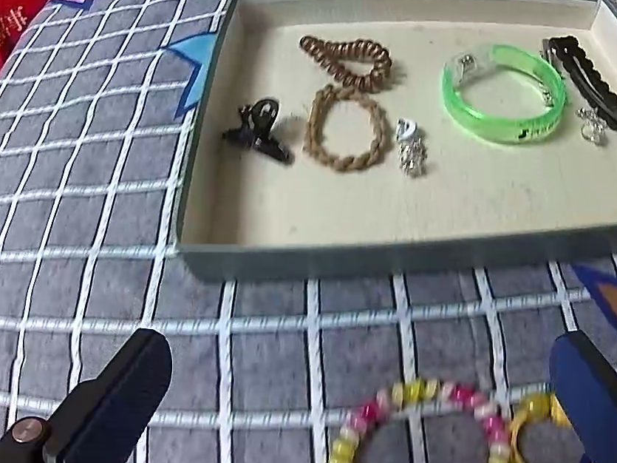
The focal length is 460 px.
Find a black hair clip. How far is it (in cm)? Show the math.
Pixel: (253, 134)
Opposite edges: (256, 151), (275, 100)
Span in the image = √((275 − 256)² + (151 − 100)²) = 54 px
Real span ≈ 3.0 cm
Depth = focal length × real span / span in the image = 460 × 3.0 / 54 = 25.6 cm
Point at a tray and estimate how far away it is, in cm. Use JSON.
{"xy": [561, 198], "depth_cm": 23.0}
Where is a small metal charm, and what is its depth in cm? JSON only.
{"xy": [413, 151], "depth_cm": 24.4}
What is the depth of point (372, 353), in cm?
18.6
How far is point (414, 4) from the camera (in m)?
0.312
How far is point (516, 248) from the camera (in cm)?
19.1
